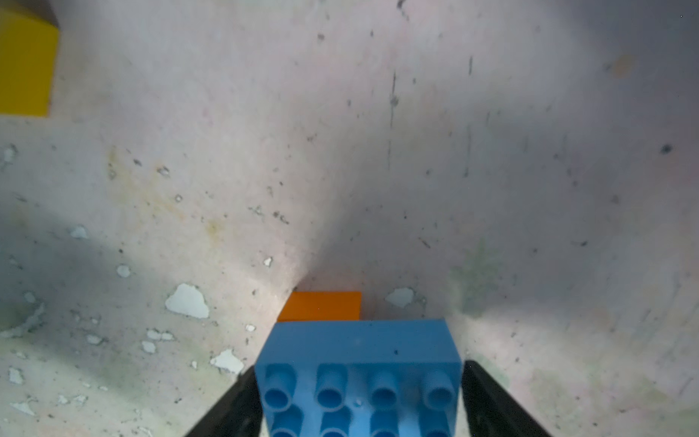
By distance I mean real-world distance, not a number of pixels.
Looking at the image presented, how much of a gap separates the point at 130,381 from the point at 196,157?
128mm

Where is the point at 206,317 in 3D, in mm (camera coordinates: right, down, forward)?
(-70, 46, 127)

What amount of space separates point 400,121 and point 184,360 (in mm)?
154

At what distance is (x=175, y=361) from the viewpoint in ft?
0.445

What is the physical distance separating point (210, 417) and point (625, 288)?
0.159 metres

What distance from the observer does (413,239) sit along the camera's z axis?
0.106 m

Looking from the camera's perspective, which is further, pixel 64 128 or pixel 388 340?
pixel 64 128

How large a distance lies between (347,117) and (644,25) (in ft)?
0.326

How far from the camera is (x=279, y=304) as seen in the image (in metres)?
0.120

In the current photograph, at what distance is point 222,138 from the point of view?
0.104 metres

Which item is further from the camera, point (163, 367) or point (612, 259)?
point (163, 367)

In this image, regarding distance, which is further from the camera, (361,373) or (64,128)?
(64,128)

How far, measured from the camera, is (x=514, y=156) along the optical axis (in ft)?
0.308

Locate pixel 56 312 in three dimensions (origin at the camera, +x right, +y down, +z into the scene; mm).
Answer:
(-151, 45, 135)

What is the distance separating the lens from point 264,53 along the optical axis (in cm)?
9.5

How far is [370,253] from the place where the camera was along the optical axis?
10.9 cm

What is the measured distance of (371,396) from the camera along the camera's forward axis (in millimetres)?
75

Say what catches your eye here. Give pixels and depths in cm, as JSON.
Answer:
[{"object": "blue brick", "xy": [360, 343], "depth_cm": 8.5}]
